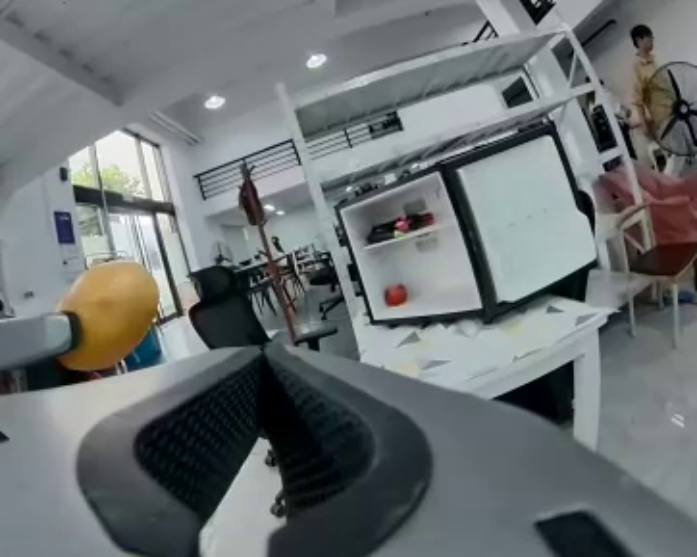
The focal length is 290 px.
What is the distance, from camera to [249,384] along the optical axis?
102 mm

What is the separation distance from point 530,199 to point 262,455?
1715 millimetres

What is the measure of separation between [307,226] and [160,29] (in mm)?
5157

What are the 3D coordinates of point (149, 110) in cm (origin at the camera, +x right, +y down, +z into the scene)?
(-160.5, -134.0, 173.7)

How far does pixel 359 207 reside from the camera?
100.8 cm

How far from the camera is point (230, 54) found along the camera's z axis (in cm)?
163.5

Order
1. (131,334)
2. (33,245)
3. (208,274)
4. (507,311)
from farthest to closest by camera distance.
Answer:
1. (33,245)
2. (208,274)
3. (507,311)
4. (131,334)

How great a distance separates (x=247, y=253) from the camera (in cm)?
668.2

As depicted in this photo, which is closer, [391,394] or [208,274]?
[391,394]

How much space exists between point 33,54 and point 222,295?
184.9cm

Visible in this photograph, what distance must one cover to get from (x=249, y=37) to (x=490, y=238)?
85.20 inches

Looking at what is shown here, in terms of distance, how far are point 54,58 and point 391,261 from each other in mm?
2323

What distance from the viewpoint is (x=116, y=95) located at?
1.525 metres

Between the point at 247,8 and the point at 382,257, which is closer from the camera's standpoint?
the point at 382,257

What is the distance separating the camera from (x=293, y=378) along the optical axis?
0.316 ft

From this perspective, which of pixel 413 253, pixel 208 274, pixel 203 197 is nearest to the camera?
pixel 413 253

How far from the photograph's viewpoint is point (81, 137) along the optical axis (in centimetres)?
165.2

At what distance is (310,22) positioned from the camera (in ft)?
5.371

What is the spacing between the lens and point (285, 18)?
1609 mm

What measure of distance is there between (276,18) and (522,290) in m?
2.340

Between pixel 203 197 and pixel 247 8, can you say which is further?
pixel 203 197

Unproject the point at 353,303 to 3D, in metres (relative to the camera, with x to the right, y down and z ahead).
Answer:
(0.024, 0.119, 1.440)

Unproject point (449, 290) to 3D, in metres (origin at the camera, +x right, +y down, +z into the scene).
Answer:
(0.372, 0.049, 1.120)
